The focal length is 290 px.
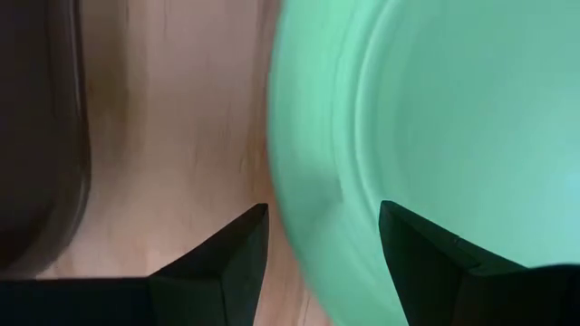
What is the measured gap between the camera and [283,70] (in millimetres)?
120

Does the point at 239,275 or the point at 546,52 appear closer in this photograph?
the point at 239,275

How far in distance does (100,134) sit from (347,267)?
12.9 cm

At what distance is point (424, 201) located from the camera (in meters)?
0.136

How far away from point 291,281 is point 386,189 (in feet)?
0.217

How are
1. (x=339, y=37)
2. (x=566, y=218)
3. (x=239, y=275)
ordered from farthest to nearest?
(x=566, y=218) → (x=339, y=37) → (x=239, y=275)

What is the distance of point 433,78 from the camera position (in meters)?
0.126

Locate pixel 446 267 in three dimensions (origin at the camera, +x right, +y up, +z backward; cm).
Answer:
(3.3, -2.3, -6.4)

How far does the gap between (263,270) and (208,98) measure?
0.253ft

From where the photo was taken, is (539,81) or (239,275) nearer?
(239,275)

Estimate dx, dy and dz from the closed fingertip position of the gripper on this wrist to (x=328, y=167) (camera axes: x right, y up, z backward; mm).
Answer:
(4, 17, -20)

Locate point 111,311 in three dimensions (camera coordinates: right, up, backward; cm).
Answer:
(-2.2, -1.8, -3.5)

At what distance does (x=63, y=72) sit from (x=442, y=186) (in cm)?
17.3

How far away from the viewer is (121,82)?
126 mm

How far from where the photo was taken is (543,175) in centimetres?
13.6

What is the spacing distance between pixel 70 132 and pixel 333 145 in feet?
0.380

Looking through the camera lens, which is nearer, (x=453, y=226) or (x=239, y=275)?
(x=239, y=275)

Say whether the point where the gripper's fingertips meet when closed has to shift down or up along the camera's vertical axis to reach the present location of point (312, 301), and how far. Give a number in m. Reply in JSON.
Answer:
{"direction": "down", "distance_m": 0.053}

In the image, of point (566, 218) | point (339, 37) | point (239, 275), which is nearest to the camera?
point (239, 275)

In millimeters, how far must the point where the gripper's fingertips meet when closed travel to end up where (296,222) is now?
27

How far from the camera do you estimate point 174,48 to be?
0.408ft

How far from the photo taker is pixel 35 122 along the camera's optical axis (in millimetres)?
126

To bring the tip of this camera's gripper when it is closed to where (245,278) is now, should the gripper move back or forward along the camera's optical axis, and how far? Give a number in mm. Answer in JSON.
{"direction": "back", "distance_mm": 37}

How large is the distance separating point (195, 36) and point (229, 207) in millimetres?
77

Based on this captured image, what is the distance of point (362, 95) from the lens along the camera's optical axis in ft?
0.411

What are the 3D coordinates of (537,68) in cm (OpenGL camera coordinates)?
(10.5, 4.1, -12.7)

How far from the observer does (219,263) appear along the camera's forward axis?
0.062m
